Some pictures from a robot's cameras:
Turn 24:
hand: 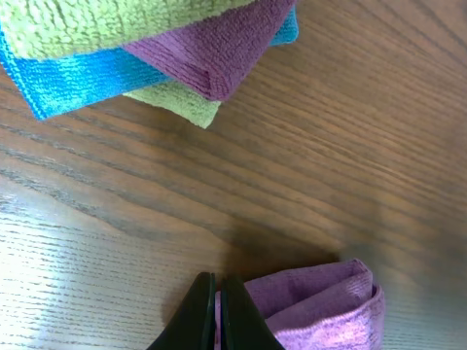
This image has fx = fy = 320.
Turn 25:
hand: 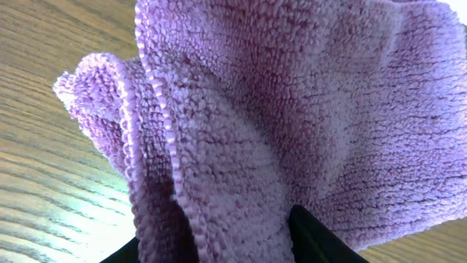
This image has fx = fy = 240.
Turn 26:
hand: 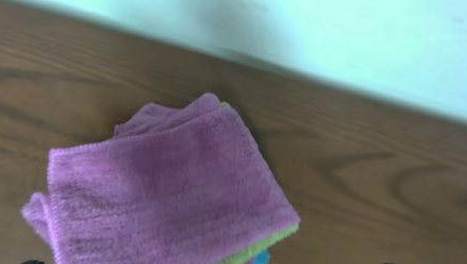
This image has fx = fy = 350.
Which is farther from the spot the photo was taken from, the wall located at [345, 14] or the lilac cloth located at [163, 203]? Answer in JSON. {"value": "wall"}
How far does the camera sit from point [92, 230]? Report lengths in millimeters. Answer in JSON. {"value_mm": 210}
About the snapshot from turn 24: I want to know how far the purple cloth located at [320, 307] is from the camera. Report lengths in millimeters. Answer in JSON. {"value_mm": 210}
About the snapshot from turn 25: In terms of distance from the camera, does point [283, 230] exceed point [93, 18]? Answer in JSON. {"value": false}
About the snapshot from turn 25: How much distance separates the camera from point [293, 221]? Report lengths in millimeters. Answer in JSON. {"value_mm": 82}
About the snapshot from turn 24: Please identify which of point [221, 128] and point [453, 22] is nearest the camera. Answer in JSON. {"value": "point [221, 128]"}
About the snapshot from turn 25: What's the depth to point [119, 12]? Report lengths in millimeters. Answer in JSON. {"value_mm": 191}
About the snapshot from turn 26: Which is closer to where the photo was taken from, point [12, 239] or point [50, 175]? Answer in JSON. {"value": "point [50, 175]"}
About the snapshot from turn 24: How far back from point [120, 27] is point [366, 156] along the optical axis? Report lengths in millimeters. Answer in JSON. {"value_mm": 163}
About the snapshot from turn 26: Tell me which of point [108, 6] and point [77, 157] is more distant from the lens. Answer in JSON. {"value": "point [108, 6]"}
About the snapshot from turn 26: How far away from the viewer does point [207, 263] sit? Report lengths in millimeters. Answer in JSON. {"value_mm": 227}
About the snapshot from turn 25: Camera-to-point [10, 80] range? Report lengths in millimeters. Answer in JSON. {"value_mm": 178}
